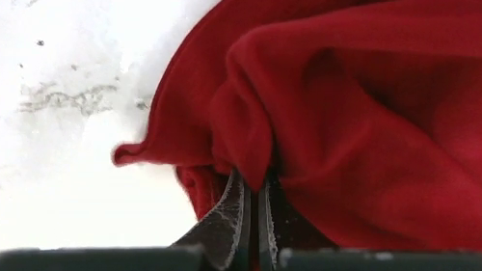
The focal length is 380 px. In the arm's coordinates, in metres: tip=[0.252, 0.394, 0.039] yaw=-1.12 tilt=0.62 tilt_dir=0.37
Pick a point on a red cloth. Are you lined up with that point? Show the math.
Red cloth: pixel (388, 65)
Spot straight below the gripper: (254, 162)
Offset right in the picture ≈ 0.050 m
Offset up in the picture ≈ 0.044 m
Picture right, in the arm's axes = (cos(yaw), sin(yaw)) = (cos(-1.12), sin(-1.12)) = (0.436, -0.900)
Picture up, in the arm's axes = (-sin(yaw), cos(yaw)) = (0.900, 0.436)
Move = offset right · picture right + offset up · picture up = 0.050 · (0.436, -0.900) + 0.044 · (0.900, 0.436) = (0.061, -0.026) m
New position = tip + move = (0.252, 0.394) + (0.061, -0.026) = (0.313, 0.368) m
Length of the move = √(0.061² + (-0.026)²) = 0.066 m
Lined up (within 0.02 m)? 0.066 ≥ 0.02, so no
